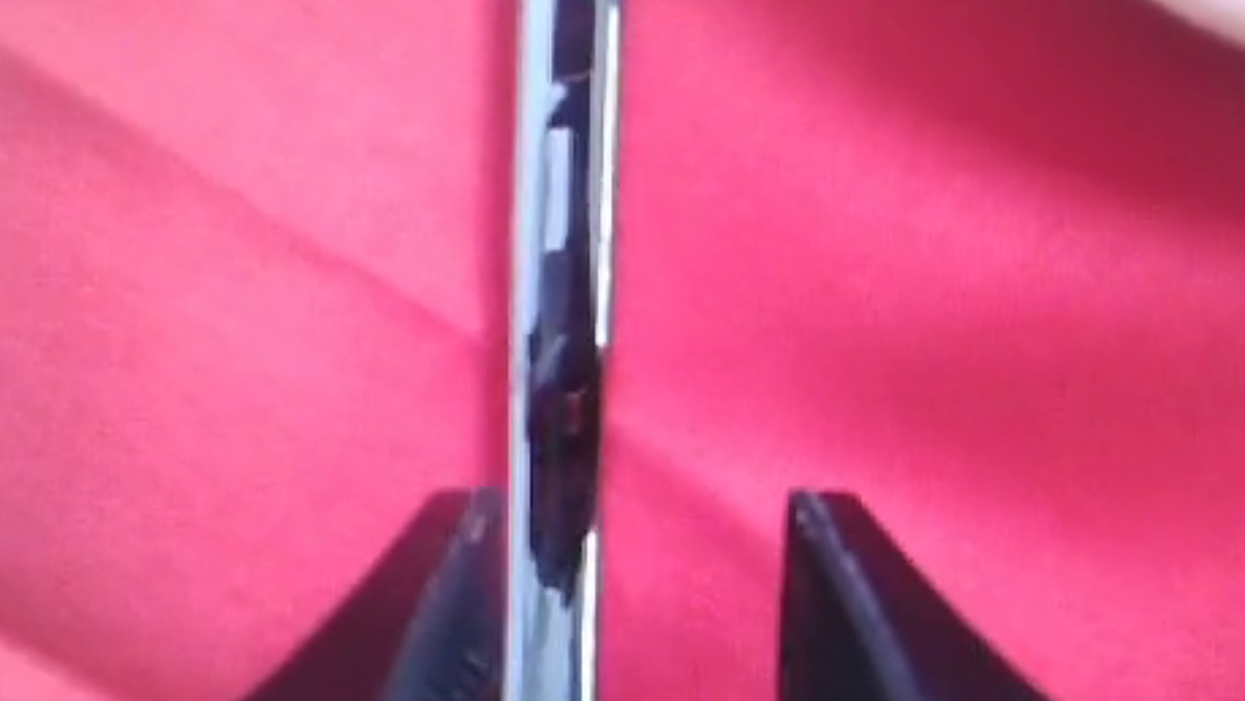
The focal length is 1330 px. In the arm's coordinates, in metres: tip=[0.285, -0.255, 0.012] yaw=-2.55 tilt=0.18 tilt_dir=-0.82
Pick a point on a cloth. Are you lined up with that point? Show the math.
Cloth: pixel (1134, 305)
Where the gripper would land: (657, 499)
Gap right in the image ≈ 0.048 m
Gap up in the image ≈ 0.021 m
Image right, in the arm's axes = (cos(yaw), sin(yaw)) = (cos(-2.55), sin(-2.55)) = (-0.830, -0.558)
Image up, in the arm's axes = (-sin(yaw), cos(yaw)) = (0.558, -0.830)
Move = gap right × image right + gap up × image up = 0.048 × (-0.830, -0.558) + 0.021 × (0.558, -0.830) = (-0.028, -0.044) m
Goal = tip + move = (0.285, -0.255) + (-0.028, -0.044) = (0.257, -0.299) m
Distance to move = √((-0.028)² + (-0.044)²) = 0.052 m
Lined up (within 0.02 m)? 0.052 ≥ 0.02, so no
